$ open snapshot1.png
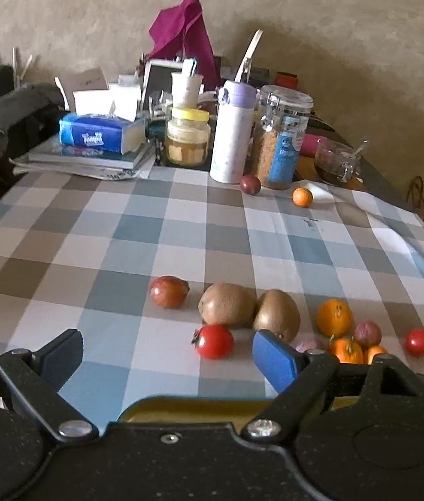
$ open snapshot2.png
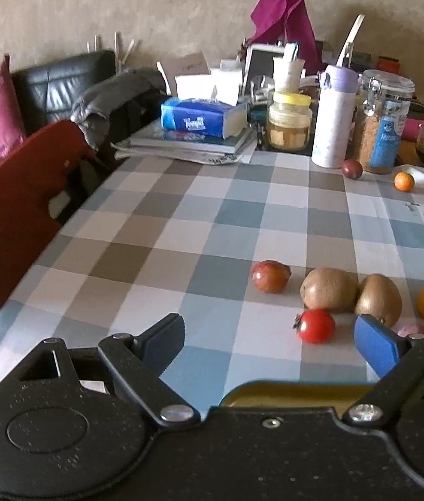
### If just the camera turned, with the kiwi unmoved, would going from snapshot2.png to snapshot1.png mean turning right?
yes

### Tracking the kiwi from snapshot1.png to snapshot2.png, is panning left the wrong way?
yes

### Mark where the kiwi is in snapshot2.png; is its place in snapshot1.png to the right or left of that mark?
left

